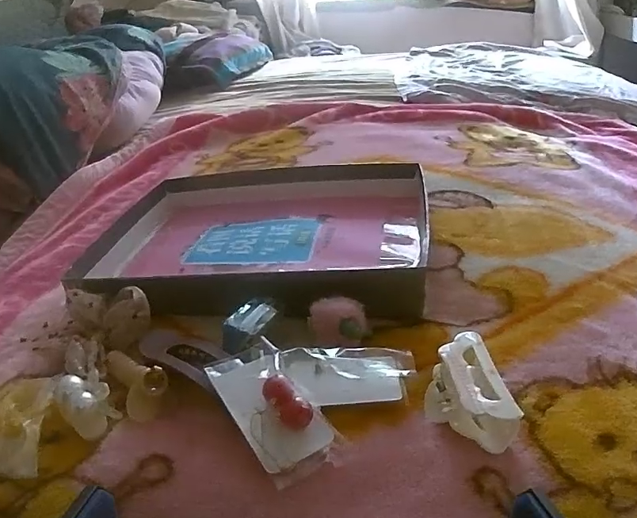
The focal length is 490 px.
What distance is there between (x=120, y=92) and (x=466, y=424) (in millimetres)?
793

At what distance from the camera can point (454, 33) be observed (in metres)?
2.69

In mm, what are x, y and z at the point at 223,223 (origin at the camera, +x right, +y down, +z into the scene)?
(-103, -40, 523)

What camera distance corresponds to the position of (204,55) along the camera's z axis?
4.671 ft

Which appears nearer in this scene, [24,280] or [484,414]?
[484,414]

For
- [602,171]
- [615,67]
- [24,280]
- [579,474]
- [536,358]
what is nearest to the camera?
[579,474]

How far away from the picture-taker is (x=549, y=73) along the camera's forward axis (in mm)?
1293

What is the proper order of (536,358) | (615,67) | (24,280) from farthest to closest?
1. (615,67)
2. (24,280)
3. (536,358)

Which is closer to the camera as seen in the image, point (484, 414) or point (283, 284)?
point (484, 414)

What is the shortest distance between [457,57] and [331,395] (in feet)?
5.18

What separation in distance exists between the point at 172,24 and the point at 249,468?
7.744ft

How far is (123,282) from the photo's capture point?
1.197 ft

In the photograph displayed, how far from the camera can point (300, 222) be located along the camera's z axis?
488 mm

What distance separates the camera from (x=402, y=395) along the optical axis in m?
0.26

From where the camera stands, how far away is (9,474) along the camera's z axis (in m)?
0.23

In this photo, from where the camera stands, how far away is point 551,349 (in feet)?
0.98

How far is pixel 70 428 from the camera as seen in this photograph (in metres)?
0.28

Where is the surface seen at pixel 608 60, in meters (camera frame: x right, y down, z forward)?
(1.663, -1.256, 2.333)

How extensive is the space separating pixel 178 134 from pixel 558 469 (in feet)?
2.59

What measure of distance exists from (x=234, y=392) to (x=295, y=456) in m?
0.05

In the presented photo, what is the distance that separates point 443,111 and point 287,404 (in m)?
0.70

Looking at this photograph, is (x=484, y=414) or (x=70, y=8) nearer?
(x=484, y=414)

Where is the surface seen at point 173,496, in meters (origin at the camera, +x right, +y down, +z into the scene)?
(-0.076, 0.120, 0.221)
